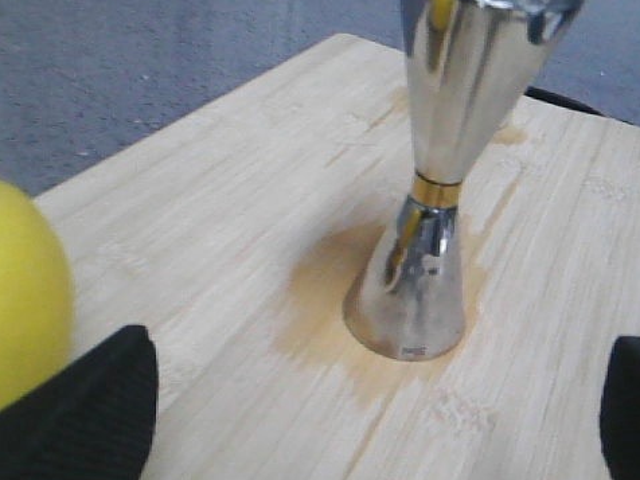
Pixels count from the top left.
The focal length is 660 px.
To crop this photo so the lemon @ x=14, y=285 stays in but the jigger is cut off, which side should I trim from, right or left?
Answer:
right
Scanning this image right to left, as in Arabic, would you reach the jigger before or after the centre?
Answer:
before
For someone behind the camera facing the same way, is the lemon on their right-hand side?
Answer:
no
